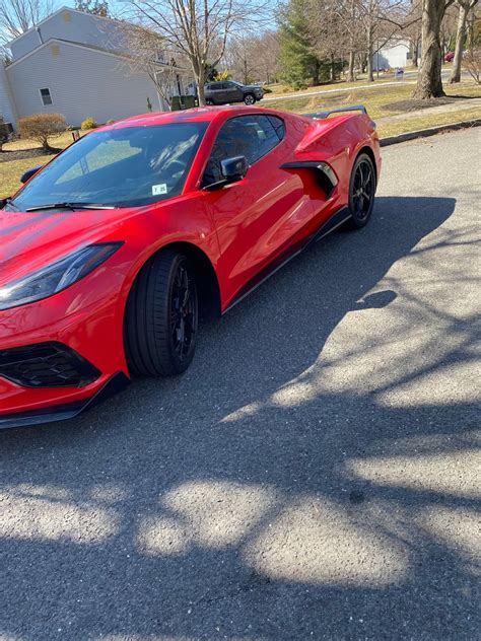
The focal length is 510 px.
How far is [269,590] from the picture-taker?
1782 mm

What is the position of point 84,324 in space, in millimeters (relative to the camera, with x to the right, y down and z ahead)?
(-755, 17, 2467)

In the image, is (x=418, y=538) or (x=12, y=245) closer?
(x=418, y=538)

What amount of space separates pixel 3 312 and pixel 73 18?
42774mm

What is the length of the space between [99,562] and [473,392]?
6.48 feet

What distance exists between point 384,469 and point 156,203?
6.45ft

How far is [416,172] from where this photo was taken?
7.67 metres

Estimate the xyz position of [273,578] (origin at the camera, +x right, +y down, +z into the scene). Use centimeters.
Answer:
(12, 93, 182)

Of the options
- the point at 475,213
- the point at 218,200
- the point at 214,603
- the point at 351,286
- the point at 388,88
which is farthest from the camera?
the point at 388,88

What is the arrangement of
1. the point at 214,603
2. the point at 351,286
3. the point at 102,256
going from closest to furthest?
the point at 214,603 → the point at 102,256 → the point at 351,286

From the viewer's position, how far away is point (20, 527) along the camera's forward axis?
219cm

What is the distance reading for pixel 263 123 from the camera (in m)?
4.25

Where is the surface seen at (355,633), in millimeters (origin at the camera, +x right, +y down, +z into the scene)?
(364, 990, 1608)

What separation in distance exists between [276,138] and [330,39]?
4120cm

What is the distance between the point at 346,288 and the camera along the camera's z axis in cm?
411

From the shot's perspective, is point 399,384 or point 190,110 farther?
point 190,110

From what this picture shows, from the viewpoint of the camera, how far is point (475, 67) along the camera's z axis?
21.0m

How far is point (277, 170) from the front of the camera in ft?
13.1

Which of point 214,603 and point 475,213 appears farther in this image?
point 475,213

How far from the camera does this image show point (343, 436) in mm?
2451

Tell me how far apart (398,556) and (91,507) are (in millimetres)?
1289

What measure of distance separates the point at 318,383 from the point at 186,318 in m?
0.91

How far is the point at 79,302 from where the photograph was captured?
2.45 metres
